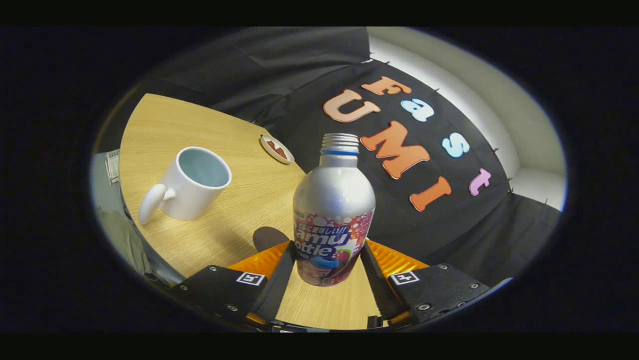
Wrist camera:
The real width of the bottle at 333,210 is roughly 6.2 cm.
